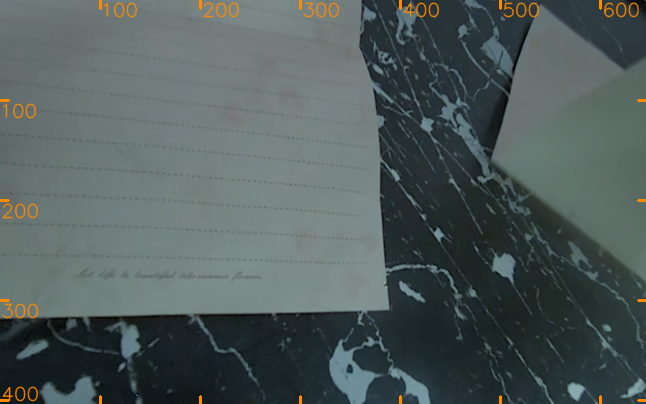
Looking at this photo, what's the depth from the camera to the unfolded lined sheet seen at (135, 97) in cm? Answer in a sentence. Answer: The unfolded lined sheet seen at (135, 97) sits 17.5 cm from the camera.
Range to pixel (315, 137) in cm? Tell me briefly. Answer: Measured from the camera, pixel (315, 137) is 18.9 cm away.
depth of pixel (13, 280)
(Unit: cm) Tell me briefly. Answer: The image puts pixel (13, 280) at a depth of 14.1 cm.
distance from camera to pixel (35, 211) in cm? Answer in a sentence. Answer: In this image, the depth of pixel (35, 211) is roughly 15.1 cm.
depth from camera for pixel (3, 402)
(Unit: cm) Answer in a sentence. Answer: From the look of it, pixel (3, 402) is 13.5 cm from the camera.
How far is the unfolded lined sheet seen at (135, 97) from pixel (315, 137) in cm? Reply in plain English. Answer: Straight-line distance, the unfolded lined sheet seen at (135, 97) to pixel (315, 137): 5.9 cm.
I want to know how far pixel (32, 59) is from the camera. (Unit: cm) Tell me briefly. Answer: Pixel (32, 59) has a depth from the camera of 17.0 cm.
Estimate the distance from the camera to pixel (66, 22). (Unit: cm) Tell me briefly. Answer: The image puts pixel (66, 22) at a depth of 17.7 cm.
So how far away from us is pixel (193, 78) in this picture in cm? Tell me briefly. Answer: The camera's distance to pixel (193, 78) comes out to 18.3 cm.
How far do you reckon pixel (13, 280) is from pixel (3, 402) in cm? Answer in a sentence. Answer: Measured in 3D, the distance from pixel (13, 280) to pixel (3, 402) is 2.8 cm.
